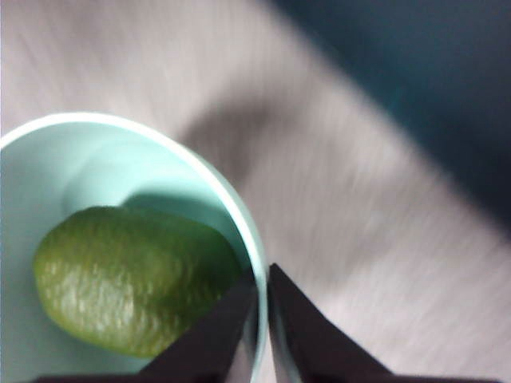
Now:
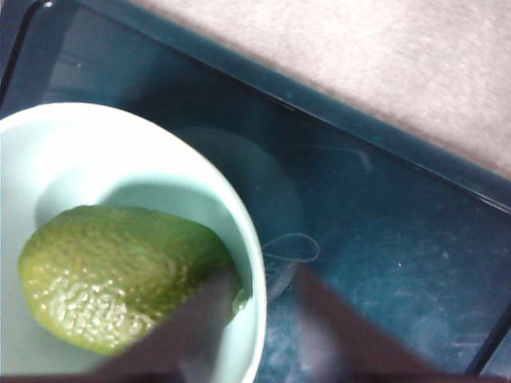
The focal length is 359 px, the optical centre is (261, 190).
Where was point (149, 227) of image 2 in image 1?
moved
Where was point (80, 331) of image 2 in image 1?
moved
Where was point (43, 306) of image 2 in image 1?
moved
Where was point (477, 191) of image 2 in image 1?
out of view
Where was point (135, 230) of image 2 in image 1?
moved
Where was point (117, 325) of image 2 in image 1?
moved
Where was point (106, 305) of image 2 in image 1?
moved
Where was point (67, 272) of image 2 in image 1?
moved
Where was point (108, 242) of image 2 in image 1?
moved
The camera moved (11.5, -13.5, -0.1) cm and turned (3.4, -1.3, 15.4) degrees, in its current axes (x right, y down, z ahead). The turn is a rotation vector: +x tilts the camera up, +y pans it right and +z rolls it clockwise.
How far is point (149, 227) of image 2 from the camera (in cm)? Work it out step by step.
Same point in image 1: it moved, so can't triangulate
Estimated depth ≈ 12.4 cm
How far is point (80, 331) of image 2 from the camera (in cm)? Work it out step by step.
Same point in image 1: it moved, so can't triangulate
Estimated depth ≈ 11.3 cm
